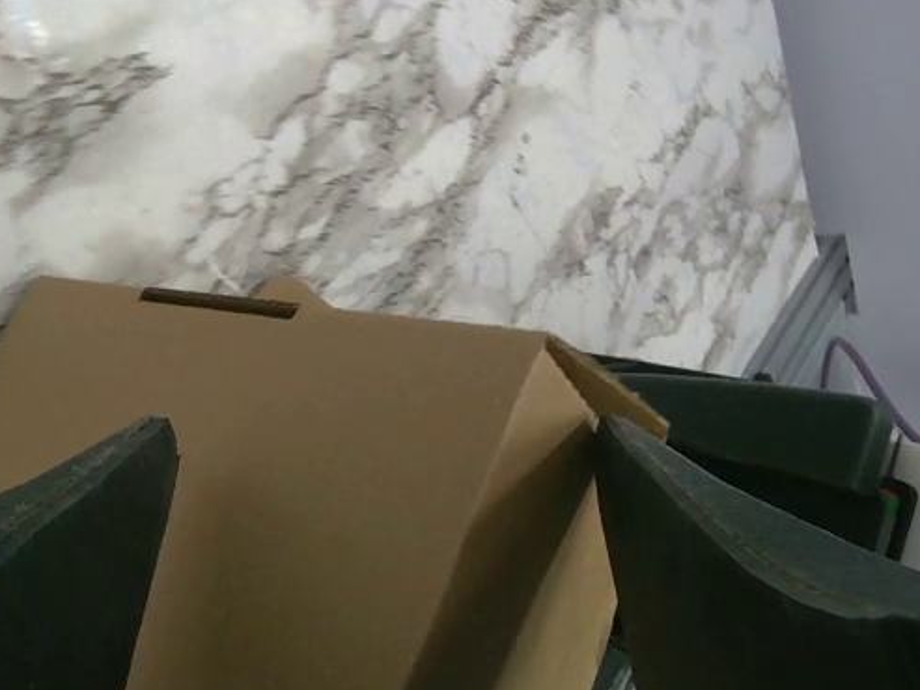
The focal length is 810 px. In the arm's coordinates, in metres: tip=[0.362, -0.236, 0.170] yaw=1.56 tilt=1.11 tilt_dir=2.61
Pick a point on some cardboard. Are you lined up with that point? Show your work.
Cardboard: at (376, 620)
Spot straight below the gripper: (380, 434)
Gap right in the image ~ -0.021 m
Gap up in the image ~ -0.024 m
Image right, in the arm's axes = (cos(yaw), sin(yaw)) = (cos(1.56), sin(1.56)) = (0.011, 1.000)
Image up, in the arm's axes = (-sin(yaw), cos(yaw)) = (-1.000, 0.011)
Move = gap right * image right + gap up * image up = -0.021 * (0.011, 1.000) + (-0.024) * (-1.000, 0.011) = (0.024, -0.021) m
New position = tip + move = (0.362, -0.236) + (0.024, -0.021) = (0.386, -0.257) m
Distance to move = sqrt(0.024**2 + (-0.021)**2) = 0.032 m
Lined up (within 0.02 m)? 0.032 >= 0.02, so no
